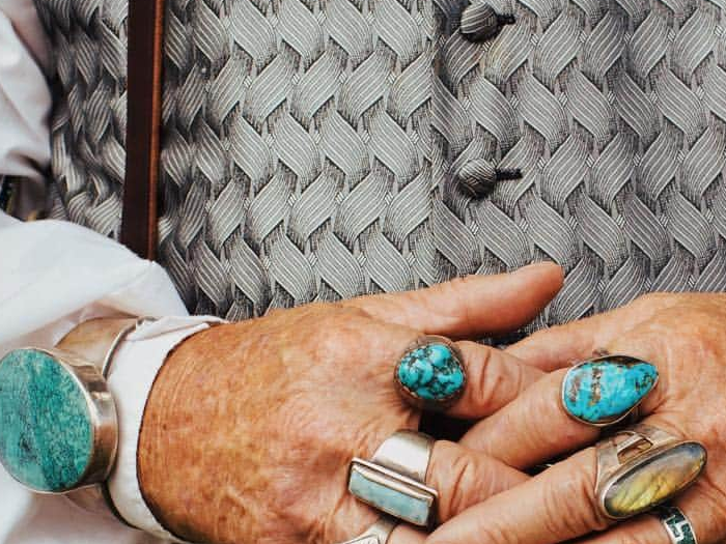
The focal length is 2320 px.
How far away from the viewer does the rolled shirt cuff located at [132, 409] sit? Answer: 81.1 centimeters.
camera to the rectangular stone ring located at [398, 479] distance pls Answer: 76.0 centimeters.
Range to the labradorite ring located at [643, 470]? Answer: 74.8 centimeters.
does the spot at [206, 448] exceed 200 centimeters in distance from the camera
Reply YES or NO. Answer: NO.
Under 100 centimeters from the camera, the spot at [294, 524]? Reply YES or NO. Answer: YES.
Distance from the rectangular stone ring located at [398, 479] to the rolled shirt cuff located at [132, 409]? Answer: 11.0 centimeters.
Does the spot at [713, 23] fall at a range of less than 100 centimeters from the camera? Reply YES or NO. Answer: YES.
